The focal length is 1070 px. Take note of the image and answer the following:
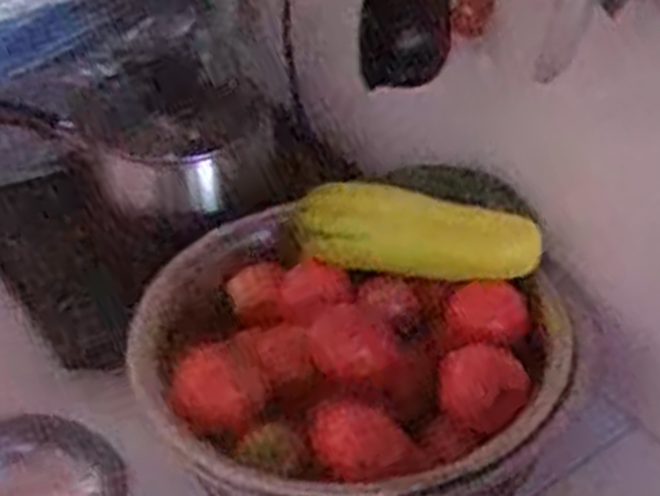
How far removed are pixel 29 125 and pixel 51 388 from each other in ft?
1.52

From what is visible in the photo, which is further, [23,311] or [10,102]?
[23,311]

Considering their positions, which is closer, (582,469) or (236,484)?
(236,484)

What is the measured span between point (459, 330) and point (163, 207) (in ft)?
1.29

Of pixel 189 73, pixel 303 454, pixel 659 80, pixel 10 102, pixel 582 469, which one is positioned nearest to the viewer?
pixel 659 80

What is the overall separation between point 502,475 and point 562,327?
0.418 feet

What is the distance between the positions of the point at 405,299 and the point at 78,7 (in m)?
0.44

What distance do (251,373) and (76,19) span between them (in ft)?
1.47

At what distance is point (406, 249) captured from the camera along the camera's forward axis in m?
0.90

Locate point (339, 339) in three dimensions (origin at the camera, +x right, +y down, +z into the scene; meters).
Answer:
(0.008, 0.073, 0.856)

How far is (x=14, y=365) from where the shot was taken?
4.683ft

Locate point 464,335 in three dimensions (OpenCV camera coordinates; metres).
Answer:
(0.108, 0.071, 0.855)

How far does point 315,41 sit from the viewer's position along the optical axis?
51.25 inches

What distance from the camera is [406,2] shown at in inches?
32.54

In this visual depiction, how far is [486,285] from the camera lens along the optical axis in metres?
0.88

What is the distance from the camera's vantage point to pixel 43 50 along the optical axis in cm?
102.4

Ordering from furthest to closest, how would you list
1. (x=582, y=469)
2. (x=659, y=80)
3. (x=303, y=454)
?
(x=582, y=469)
(x=303, y=454)
(x=659, y=80)

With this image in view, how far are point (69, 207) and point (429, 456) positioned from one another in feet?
1.87

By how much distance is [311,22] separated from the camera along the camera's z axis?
126.4 centimetres

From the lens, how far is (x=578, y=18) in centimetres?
71.4

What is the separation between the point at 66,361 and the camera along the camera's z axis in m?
1.42

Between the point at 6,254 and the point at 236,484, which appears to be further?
the point at 6,254

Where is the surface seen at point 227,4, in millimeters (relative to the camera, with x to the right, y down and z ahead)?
(-112, -267, 1188)
